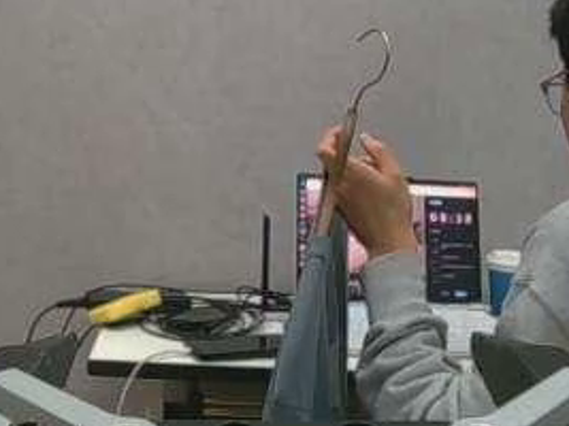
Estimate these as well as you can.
**Which is nearer to the camera, would you say: the spot at (126,94) or the spot at (461,407)? Answer in a sentence.**
From the camera's viewpoint, the closer of the spot at (126,94) and the spot at (461,407) is the spot at (461,407).

**The spot at (150,341) is it farther from camera than the spot at (1,156)? Yes or no?**
no

**Please give distance of the spot at (150,341) from the spot at (126,94). Answer in a sentence.**
Taking depth into account, the spot at (150,341) and the spot at (126,94) are 0.56 m apart.

**distance camera the spot at (222,401)
Answer in a sentence.**
Seen from the camera, the spot at (222,401) lies at a depth of 1.16 m.

**I need the actual distance from the spot at (1,156) to the spot at (461,407), not the on-screen one. Answer in a sentence.**
The distance from the spot at (1,156) to the spot at (461,407) is 1.11 m.

**How far does the spot at (331,56) lie from the point of view of this shot? Answer in a sentence.**
The camera sees the spot at (331,56) at a depth of 1.54 m.

